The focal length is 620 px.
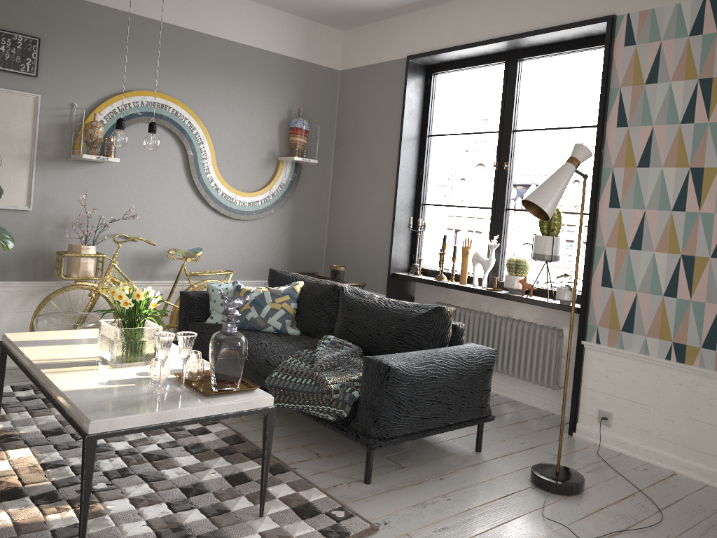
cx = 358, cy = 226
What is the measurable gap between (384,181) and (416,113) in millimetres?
647

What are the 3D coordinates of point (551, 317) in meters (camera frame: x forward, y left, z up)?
(4.39, -1.37, -0.64)

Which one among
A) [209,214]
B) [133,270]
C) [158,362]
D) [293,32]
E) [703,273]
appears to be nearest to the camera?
[158,362]

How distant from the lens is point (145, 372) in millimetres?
2654

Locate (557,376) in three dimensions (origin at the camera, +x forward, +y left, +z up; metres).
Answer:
(4.29, -1.38, -1.04)

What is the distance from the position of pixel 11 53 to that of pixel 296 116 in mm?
2330

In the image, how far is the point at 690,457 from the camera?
3369mm

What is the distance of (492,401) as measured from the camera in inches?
176

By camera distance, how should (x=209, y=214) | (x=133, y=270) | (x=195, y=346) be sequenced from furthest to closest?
(x=209, y=214)
(x=133, y=270)
(x=195, y=346)

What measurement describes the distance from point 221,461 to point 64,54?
122 inches

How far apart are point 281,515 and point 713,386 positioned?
236cm

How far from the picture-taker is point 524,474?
319 centimetres

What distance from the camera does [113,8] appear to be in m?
4.58

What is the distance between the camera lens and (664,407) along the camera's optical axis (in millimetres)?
3486

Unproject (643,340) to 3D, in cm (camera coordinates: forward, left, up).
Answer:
(360, -166, -66)

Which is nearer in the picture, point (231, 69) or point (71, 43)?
point (71, 43)

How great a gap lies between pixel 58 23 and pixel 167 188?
1.40 metres

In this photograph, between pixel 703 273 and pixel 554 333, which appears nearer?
pixel 703 273

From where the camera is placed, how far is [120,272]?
4.56 metres

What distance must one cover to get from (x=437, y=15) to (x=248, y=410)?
3.70m

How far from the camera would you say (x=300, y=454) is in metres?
3.21

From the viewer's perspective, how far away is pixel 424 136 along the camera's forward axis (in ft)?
17.4
